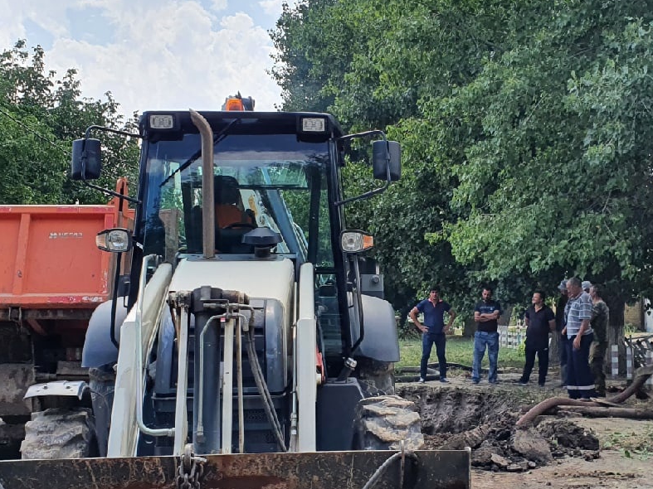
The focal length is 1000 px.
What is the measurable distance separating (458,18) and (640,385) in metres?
6.10

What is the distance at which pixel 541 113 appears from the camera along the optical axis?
1203cm

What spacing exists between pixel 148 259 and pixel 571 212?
7.63 metres

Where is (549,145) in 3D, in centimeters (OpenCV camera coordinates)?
(279, -123, 1242)

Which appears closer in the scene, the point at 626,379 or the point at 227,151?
the point at 227,151

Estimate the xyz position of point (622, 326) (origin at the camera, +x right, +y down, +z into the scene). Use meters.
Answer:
(5.57, 1.56, 18.51)

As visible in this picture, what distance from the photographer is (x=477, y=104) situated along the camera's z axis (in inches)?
525

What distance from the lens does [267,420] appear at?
16.1ft

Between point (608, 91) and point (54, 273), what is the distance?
5872 mm

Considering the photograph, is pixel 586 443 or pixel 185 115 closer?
pixel 185 115

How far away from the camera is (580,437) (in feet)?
33.4

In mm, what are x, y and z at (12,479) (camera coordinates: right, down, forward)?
(-1277, 957, 4033)

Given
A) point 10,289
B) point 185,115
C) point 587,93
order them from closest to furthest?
point 185,115
point 10,289
point 587,93

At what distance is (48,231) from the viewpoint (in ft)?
30.4

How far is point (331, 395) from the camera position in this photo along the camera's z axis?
5586mm

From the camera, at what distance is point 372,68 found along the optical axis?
65.9 feet

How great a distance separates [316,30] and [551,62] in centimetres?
2275

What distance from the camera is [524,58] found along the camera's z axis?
12.0 metres

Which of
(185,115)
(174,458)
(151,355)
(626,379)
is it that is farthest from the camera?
(626,379)

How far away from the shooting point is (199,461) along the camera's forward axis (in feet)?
13.0

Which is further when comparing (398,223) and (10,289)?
(398,223)

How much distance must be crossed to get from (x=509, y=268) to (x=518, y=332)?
14.9m

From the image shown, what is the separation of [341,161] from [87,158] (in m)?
1.61
